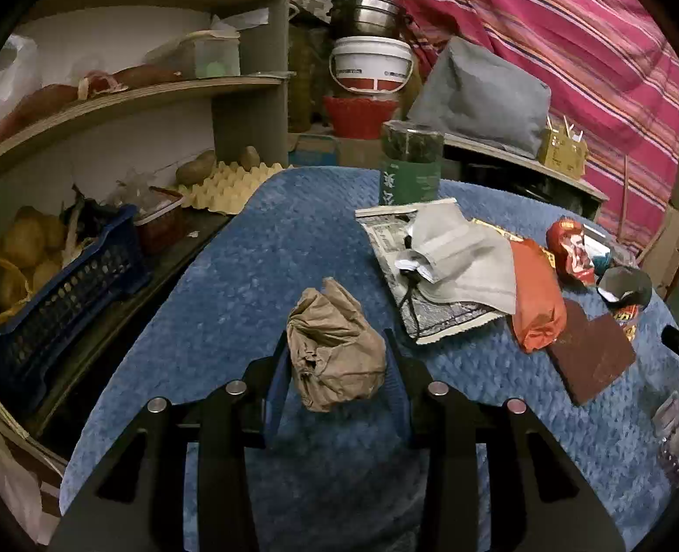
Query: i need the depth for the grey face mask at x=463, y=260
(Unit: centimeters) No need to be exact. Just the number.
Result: 16
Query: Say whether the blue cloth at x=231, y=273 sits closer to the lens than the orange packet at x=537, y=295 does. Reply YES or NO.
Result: NO
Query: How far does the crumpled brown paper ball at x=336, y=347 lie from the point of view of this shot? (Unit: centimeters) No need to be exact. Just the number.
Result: 10
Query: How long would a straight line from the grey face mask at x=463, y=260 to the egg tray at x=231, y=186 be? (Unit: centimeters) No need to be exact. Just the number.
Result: 59
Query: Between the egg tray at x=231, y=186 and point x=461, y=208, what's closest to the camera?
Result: point x=461, y=208
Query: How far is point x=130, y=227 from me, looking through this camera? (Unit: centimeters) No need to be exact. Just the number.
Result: 30
